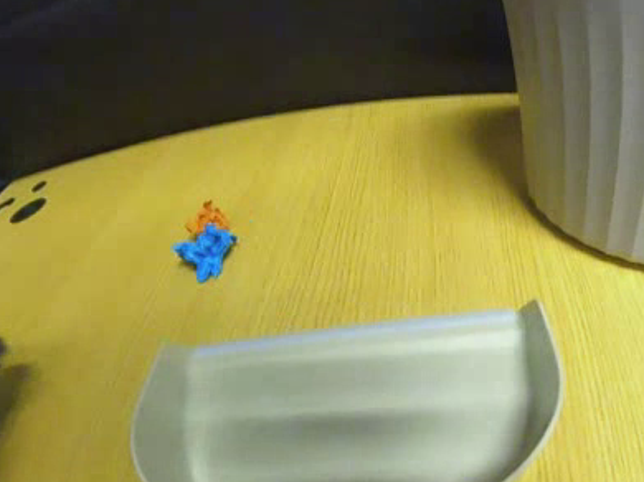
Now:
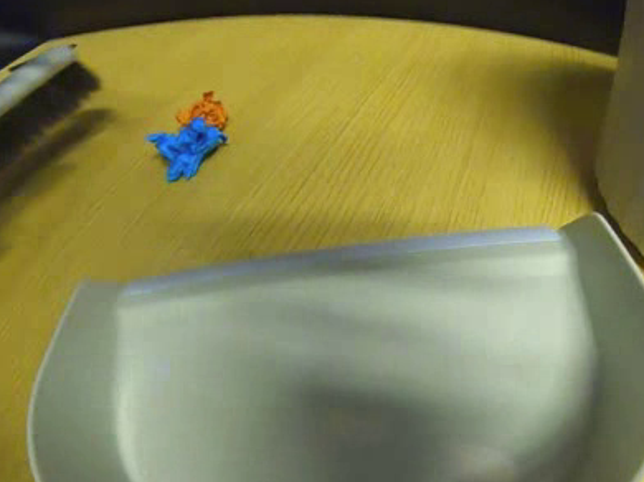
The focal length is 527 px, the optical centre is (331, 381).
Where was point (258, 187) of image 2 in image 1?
[276, 272]
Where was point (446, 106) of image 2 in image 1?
[400, 171]
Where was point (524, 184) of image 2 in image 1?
[481, 219]
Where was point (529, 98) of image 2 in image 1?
[461, 148]
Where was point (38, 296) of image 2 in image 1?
[124, 384]
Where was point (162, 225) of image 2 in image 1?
[213, 310]
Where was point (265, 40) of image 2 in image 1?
[226, 150]
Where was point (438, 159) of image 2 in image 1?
[409, 216]
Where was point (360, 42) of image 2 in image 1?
[307, 136]
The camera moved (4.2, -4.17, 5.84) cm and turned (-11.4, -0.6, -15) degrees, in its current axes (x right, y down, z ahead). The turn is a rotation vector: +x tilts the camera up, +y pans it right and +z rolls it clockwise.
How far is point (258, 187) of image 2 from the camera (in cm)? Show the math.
Same point in image 1: (276, 272)
Lens distortion: too large to triangulate
Depth by eye ≈ 27.5 cm
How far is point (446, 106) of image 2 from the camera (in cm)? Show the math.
Same point in image 1: (400, 171)
Lens distortion: too large to triangulate
Depth by eye ≈ 30.4 cm
